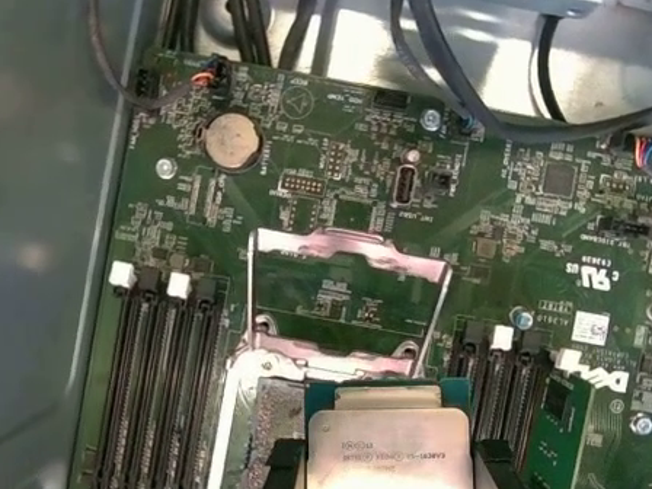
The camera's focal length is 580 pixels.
Question: What distance separates the point at column 67, row 131 from the camera? In centimetres, please. Digits only.
Answer: 18.3

Question: Looking at this photo, what's the depth of the point at column 63, row 431? In centimetres, please. Digits only.
Answer: 21.8

Question: Tell me the distance between the point at column 352, row 106 and the point at column 156, row 70. In centimetres, please. Digits only.
Answer: 7.5

Question: Is the point at column 24, row 89 more remote from the camera than the point at column 156, row 70?
Answer: nope

Question: I'd like the distance from the camera to the point at column 460, row 269. In centimetres, please. Digits only.
Answer: 21.6

Question: Could you tell me how far apart the point at column 460, row 269 and the point at column 242, row 16 really are? In centimetres, please. Digits only.
Answer: 12.9

